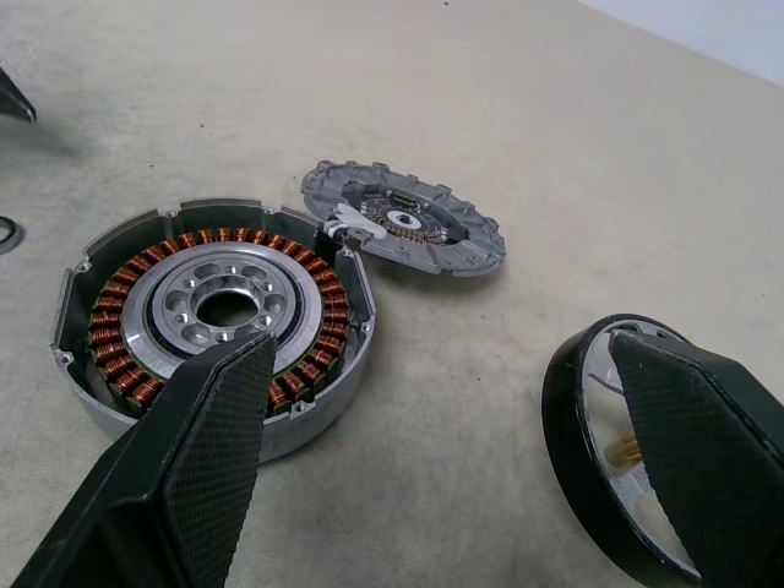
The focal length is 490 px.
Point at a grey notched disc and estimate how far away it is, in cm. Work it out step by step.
Position in the image: (434, 232)
Edges: (303, 182), (506, 254)
Size in pixels = sqrt((506 - 303)^2 + (254 - 182)^2) = 215 px
True size ≈ 8.9 cm
Depth = focal length * true size / size in pixels = 490 * 8.9 / 215 = 20.3 cm
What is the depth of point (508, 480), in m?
0.153
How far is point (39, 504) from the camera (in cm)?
12.5
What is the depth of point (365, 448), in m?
0.151
